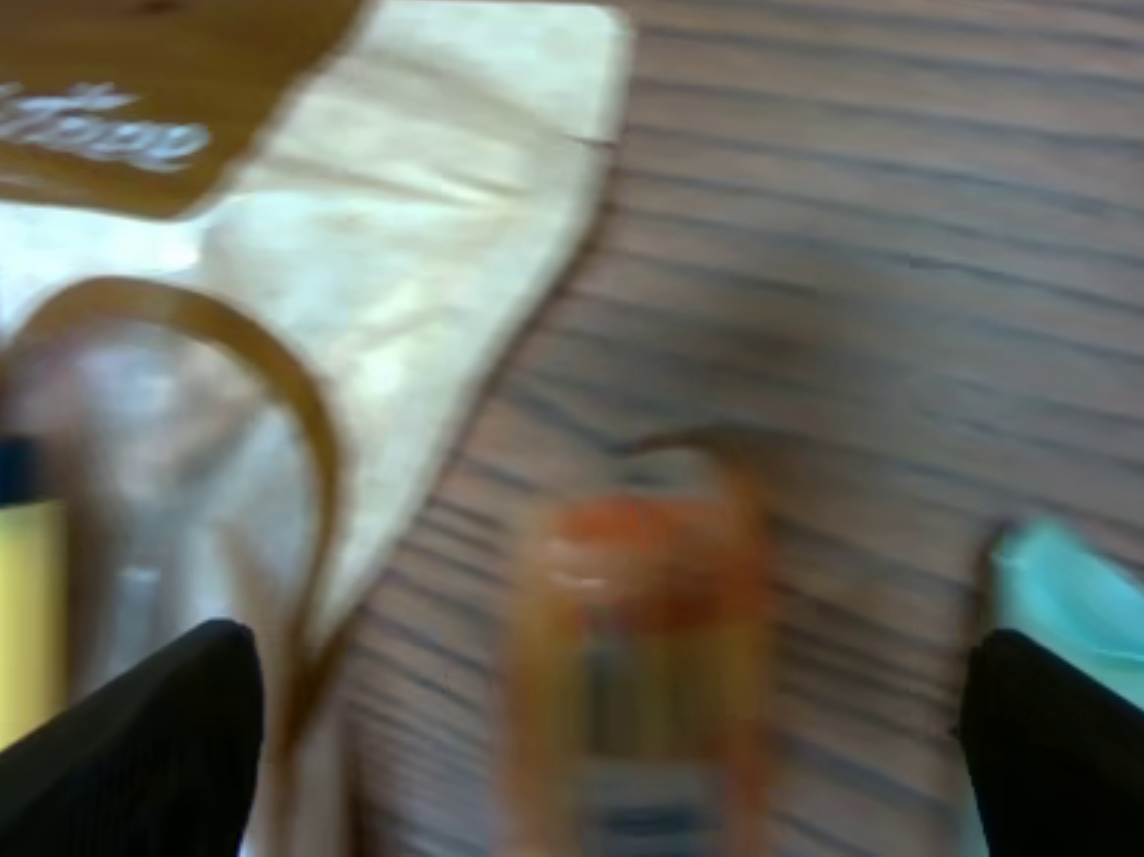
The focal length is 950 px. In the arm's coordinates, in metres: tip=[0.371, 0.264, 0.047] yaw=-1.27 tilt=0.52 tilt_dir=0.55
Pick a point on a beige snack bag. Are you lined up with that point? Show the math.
Beige snack bag: pixel (267, 174)
Spot straight below the gripper: (670, 574)
Offset right in the image ≈ -0.050 m
Offset up in the image ≈ 0.056 m
Image right, in the arm's axes = (cos(yaw), sin(yaw)) = (cos(-1.27), sin(-1.27)) = (0.296, -0.955)
Image up, in the arm's axes = (-sin(yaw), cos(yaw)) = (0.955, 0.296)
Move = offset right * image right + offset up * image up = -0.050 * (0.296, -0.955) + 0.056 * (0.955, 0.296) = (0.039, 0.064) m
New position = tip + move = (0.371, 0.264) + (0.039, 0.064) = (0.410, 0.328) m
Distance to move = sqrt(0.039^2 + 0.064^2) = 0.075 m
Lined up (within 0.02 m)? 0.075 >= 0.02, so no
